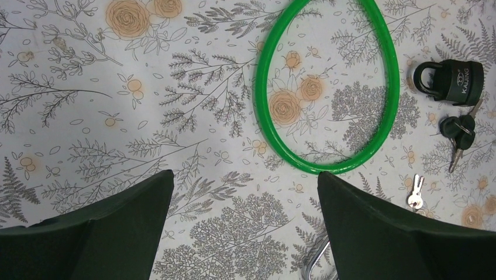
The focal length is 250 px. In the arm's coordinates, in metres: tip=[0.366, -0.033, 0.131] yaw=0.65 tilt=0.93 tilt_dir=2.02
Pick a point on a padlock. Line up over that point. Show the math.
Padlock: pixel (458, 75)
Where the gripper would land: (217, 163)
Offset right in the picture ≈ 0.296 m
Offset up in the picture ≈ 0.109 m
Picture right, in the arm's axes = (cos(yaw), sin(yaw)) = (cos(0.65), sin(0.65)) = (0.796, 0.605)
Picture up, in the arm's axes = (-sin(yaw), cos(yaw)) = (-0.605, 0.796)
Move = offset right × picture right + offset up × picture up = 0.296 × (0.796, 0.605) + 0.109 × (-0.605, 0.796) = (0.170, 0.266) m
New position = tip + move = (0.366, -0.033) + (0.170, 0.266) = (0.536, 0.233) m
Length of the move = √(0.170² + 0.266²) = 0.316 m
Already lined up (within 0.02 m)? 0.316 ≥ 0.02, so no
